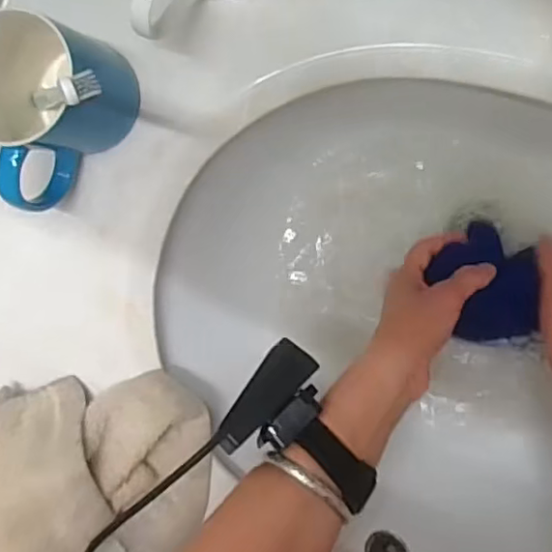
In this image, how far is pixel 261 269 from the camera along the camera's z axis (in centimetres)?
52.2

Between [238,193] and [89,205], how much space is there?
4.75 inches

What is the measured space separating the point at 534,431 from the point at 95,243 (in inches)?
15.28

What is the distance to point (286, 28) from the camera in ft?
1.271

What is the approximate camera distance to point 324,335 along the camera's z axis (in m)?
0.551

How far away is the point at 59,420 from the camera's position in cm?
43.7

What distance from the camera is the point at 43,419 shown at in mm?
434

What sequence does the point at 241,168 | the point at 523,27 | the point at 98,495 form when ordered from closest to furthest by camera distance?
the point at 523,27 < the point at 98,495 < the point at 241,168

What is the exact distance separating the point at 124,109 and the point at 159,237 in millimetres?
95

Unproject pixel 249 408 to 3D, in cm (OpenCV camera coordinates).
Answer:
(-1.5, 7.6, 36.3)

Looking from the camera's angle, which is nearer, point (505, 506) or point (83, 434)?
point (83, 434)

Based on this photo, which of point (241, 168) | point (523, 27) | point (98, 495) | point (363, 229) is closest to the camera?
point (523, 27)

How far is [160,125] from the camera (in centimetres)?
42.0

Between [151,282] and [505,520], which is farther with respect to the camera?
[505,520]

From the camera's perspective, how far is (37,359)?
1.565ft

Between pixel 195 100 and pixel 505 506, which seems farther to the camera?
pixel 505 506

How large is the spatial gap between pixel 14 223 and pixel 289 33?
0.247 meters

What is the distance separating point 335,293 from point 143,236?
0.194 meters

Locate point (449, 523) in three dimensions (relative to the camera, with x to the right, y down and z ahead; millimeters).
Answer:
(136, 191, 499)

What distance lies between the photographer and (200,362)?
49.7 centimetres

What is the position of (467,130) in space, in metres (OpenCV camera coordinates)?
(0.166, -0.126, 0.502)

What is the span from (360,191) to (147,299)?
0.699 feet

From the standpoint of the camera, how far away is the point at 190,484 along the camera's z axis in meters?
0.452
